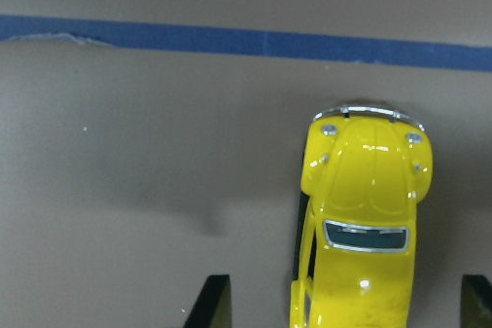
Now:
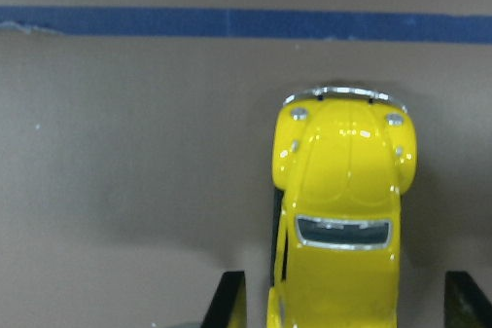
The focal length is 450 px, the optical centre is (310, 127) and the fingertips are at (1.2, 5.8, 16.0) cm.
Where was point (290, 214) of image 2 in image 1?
[318, 218]
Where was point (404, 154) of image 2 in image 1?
[421, 168]
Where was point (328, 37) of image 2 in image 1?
[355, 60]
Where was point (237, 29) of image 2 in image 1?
[273, 49]
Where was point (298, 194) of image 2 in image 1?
[326, 201]
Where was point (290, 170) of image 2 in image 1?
[319, 180]
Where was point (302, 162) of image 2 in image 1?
[331, 173]
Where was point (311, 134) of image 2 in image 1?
[340, 149]
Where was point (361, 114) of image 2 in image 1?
[384, 132]
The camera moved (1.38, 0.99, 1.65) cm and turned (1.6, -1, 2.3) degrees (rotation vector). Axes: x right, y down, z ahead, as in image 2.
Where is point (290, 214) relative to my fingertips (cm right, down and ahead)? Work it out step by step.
In image 1: (318, 218)
Lens distortion: small
Without the rotation = (318, 218) rotated by (-1.6, 1, -2.3) degrees = (330, 231)
Disparity in x = 330 - 290 = 40 px
Pixels from centre = 330 - 310 = 20 px
Depth = (focal length * move right - pixels from centre * move ahead) / disparity = (450 * 1.38 - 20 * 1.65) / 40 = (621 - 33) / 40 = 588 / 40 = 14.7 cm
Right of the camera = (x - centre x) * depth / focal length = (290 - 310) * 14.7 / 450 = -0.7 cm
Down from the camera = (y - centre y) * depth / focal length = (214 - 127) * 14.7 / 450 = 2.8 cm
Offset = (right, down, depth) - fingertips = (-0.7, 2.8, 14.7) - (1.2, 5.8, 16.0) = (-1.9, -3.0, -1.3) cm
Would closing now pinch that exact spot? no
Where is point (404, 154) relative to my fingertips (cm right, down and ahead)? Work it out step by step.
In image 1: (421, 168)
Lens distortion: small
Without the rotation = (421, 168) rotated by (-1.6, 1, -2.3) degrees = (432, 176)
Disparity in x = 432 - 404 = 28 px
Pixels from centre = 432 - 310 = 122 px
Depth = (focal length * move right - pixels from centre * move ahead) / disparity = (450 * 1.38 - 122 * 1.65) / 28 = (621 - 201.3) / 28 = 419.7 / 28 = 15.0 cm
Right of the camera = (x - centre x) * depth / focal length = (404 - 310) * 15.0 / 450 = 3.1 cm
Down from the camera = (y - centre y) * depth / focal length = (154 - 127) * 15.0 / 450 = 0.9 cm
Offset = (right, down, depth) - fingertips = (3.1, 0.9, 15.0) - (1.2, 5.8, 16.0) = (1.9, -4.9, -1.0) cm
Would closing now pinch that exact spot? no
